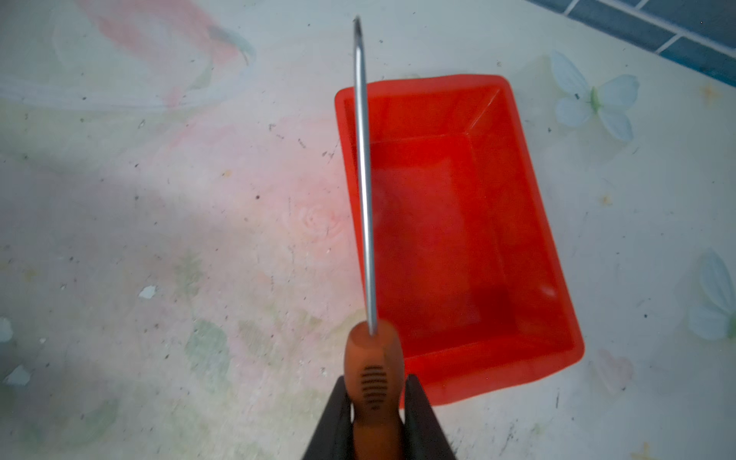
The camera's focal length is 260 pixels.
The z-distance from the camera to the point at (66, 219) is 20.7 cm.
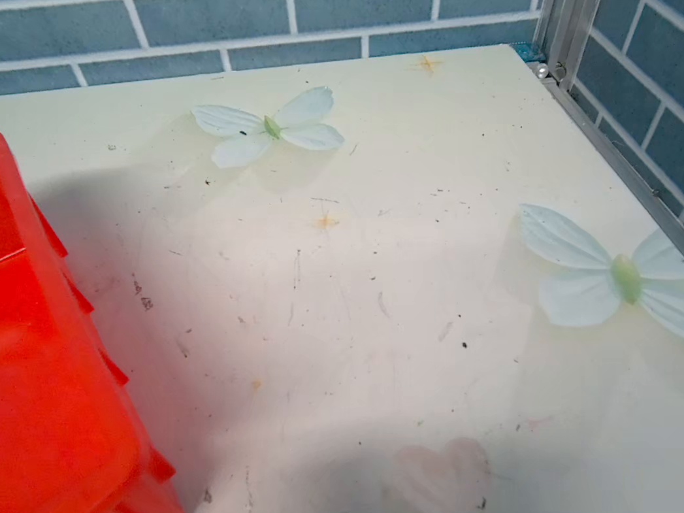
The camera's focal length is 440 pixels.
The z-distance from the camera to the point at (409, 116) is 33.4 cm.
